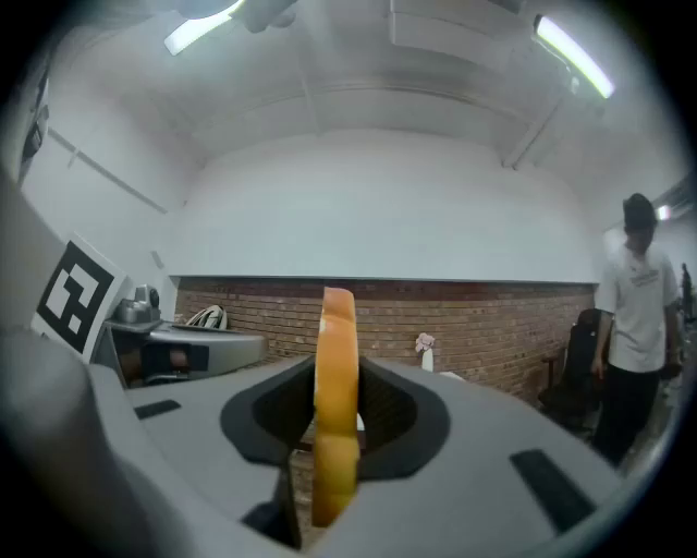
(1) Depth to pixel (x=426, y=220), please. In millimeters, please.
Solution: 1128 millimeters
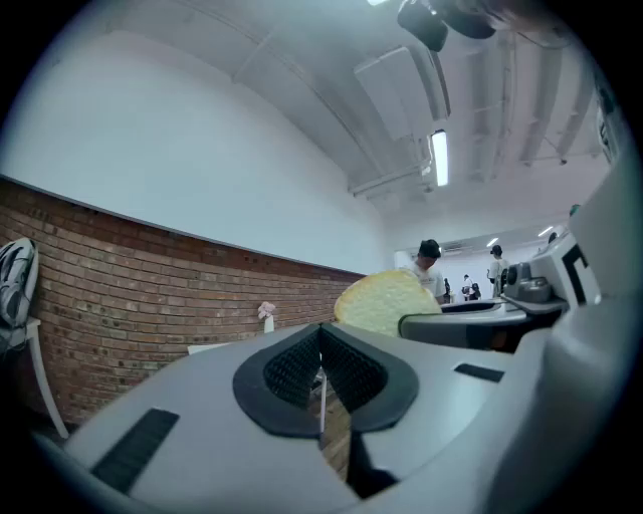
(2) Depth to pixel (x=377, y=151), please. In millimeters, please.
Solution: 2099 millimeters
